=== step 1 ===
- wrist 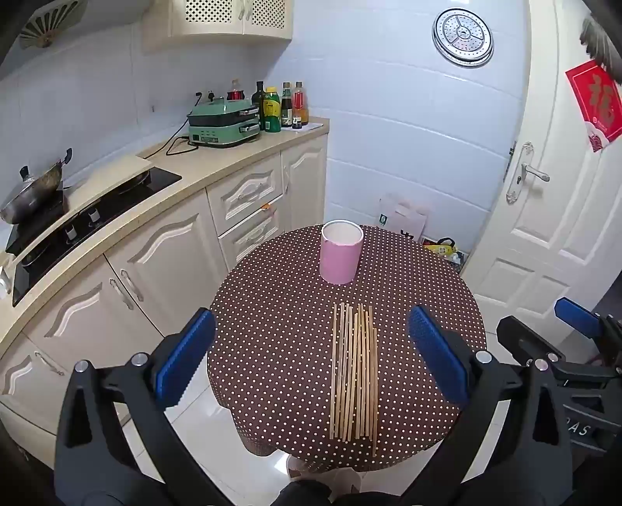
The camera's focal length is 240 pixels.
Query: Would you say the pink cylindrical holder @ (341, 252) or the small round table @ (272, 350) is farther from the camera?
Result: The pink cylindrical holder.
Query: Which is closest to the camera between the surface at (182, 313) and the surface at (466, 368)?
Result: The surface at (466, 368).
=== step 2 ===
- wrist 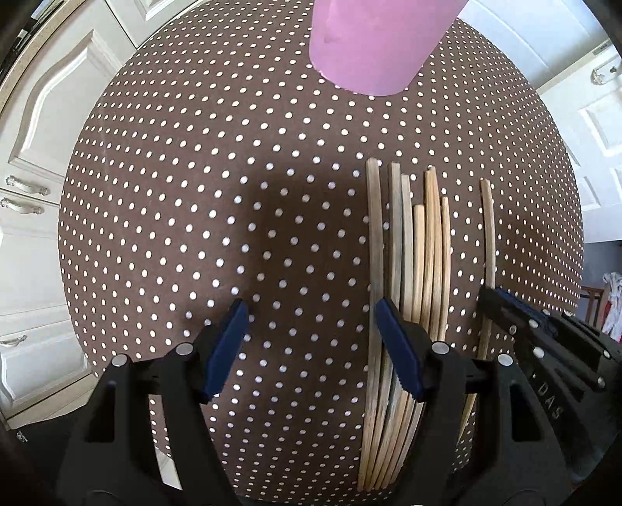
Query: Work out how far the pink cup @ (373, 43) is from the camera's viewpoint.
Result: 0.089 meters.
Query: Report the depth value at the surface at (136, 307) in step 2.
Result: 0.111 meters.
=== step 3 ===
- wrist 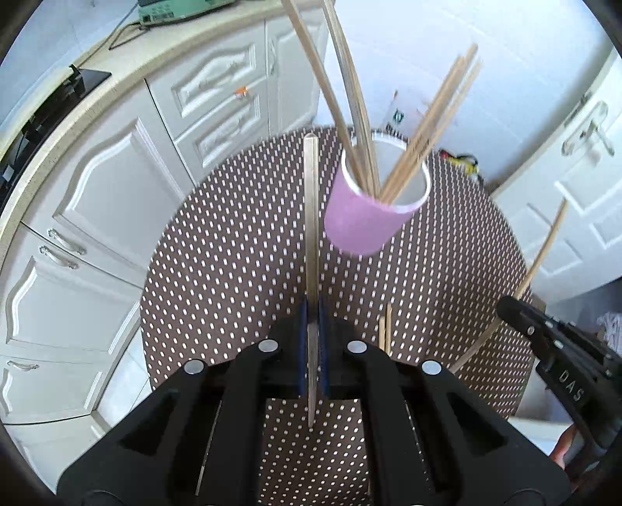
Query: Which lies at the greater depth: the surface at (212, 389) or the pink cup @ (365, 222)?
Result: The pink cup @ (365, 222).
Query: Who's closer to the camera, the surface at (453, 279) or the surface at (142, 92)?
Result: The surface at (453, 279).
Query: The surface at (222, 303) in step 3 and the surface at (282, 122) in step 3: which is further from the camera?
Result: The surface at (282, 122) in step 3.
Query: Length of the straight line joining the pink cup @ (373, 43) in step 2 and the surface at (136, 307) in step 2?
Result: 0.198 meters.
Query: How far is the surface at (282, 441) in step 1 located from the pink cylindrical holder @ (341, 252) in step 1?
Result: 0.329 meters.
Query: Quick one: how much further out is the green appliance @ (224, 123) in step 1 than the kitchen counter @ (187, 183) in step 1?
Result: 0.178 meters.
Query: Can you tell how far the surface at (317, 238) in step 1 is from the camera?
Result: 0.600 meters.
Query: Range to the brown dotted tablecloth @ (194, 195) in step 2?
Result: 0.119 meters.
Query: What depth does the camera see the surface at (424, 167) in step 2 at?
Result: 0.131 meters.
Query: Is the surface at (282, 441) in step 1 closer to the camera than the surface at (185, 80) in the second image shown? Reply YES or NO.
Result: NO.
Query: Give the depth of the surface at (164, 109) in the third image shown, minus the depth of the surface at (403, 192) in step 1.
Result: -0.761 meters.
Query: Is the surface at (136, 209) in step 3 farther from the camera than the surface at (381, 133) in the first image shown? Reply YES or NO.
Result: NO.
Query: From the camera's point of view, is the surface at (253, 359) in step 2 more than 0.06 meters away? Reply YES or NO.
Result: YES.
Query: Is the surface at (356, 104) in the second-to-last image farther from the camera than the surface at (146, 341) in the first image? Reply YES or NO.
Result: NO.
